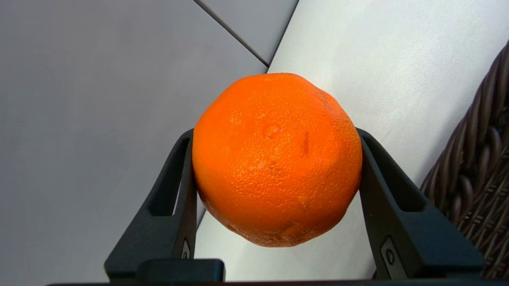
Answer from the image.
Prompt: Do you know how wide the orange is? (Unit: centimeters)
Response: About 6.1 cm across.

